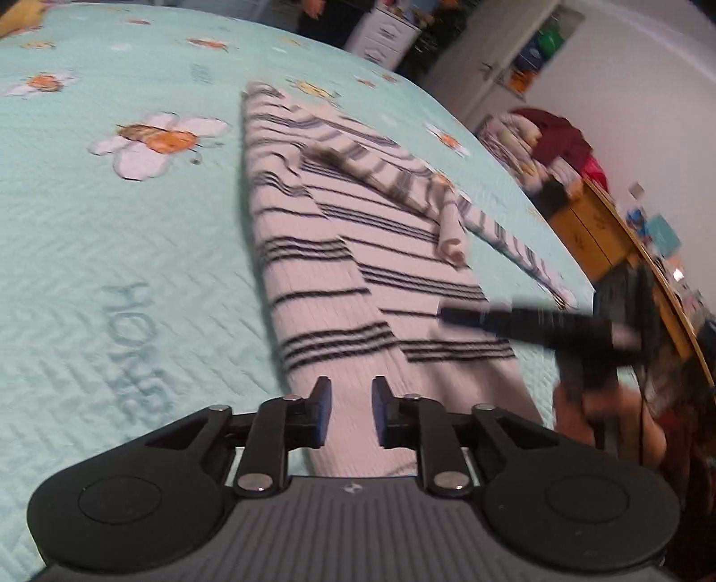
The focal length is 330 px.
farther from camera: the pale mint quilted bedspread at <112, 250> than the dark red cloth at <550, 134>? (yes/no)
No.
Which is closer: point <254, 27>, the yellow wooden cabinet at <586, 233>? Tell me briefly.
The closer one is point <254, 27>.
Determine whether point <288, 271> is positioned at a distance of less than 50 cm from the camera. (yes/no)
Yes.
How far are the dark red cloth at <550, 134> and point <147, 423> from each other? Tell me briefly.
Roughly 194 cm in a straight line.
the depth at point <614, 319>? Tell me briefly.
Around 21 cm.
What's the camera's distance to point <357, 313>? Tell me briefly.
Point <357, 313> sits about 26 cm away.
How far away from the viewer does point <82, 373> sit? Tell me briefly.
Roughly 15 cm.
